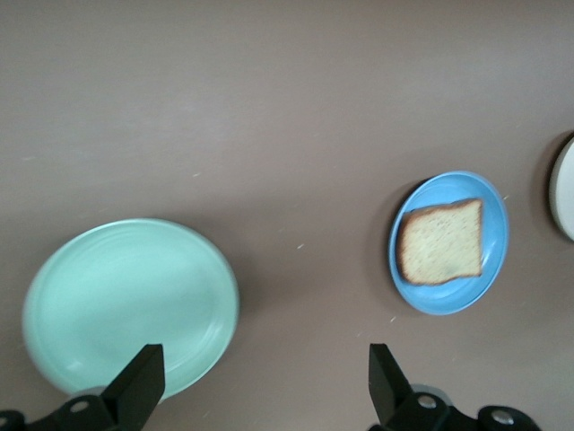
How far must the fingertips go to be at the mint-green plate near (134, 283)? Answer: around 25.8 centimeters
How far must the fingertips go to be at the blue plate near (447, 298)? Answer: around 41.9 centimeters
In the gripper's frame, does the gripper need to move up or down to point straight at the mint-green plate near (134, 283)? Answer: down
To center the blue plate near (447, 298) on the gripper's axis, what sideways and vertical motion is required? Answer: right: 23.9 centimeters / down: 8.3 centimeters
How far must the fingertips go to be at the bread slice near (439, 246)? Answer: around 37.5 centimeters
